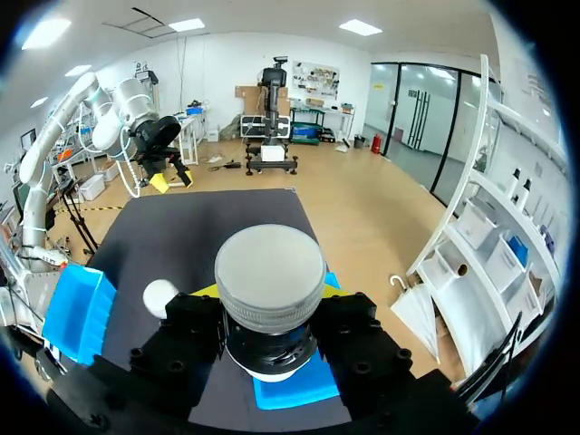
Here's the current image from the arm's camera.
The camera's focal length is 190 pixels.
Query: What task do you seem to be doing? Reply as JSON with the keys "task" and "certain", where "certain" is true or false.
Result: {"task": "handling a jar-like container with a pale round lid at a dark table", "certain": false}
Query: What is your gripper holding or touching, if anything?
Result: A jar-like container with a pale round lid
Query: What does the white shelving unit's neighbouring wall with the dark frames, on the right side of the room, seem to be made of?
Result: It seems to be made of glass panels set in dark frames.
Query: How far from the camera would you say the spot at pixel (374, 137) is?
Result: about 3.60m
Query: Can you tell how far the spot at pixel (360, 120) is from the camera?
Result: about 4.21m
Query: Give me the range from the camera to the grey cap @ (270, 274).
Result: about 0.07m
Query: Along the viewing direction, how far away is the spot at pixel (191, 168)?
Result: about 2.61m
